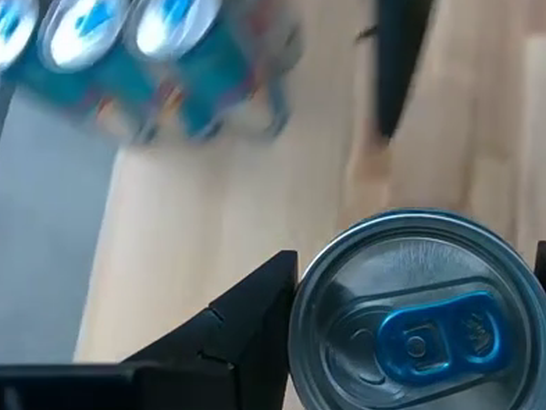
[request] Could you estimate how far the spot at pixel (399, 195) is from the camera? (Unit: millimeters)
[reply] 462mm
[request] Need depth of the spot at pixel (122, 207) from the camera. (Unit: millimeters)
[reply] 388mm
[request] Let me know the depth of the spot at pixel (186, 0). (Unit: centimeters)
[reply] 24.0cm
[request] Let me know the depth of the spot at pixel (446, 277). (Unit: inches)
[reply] 3.2in
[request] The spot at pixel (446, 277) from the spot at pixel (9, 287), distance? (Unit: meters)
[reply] 1.824m
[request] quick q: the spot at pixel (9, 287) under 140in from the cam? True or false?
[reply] true
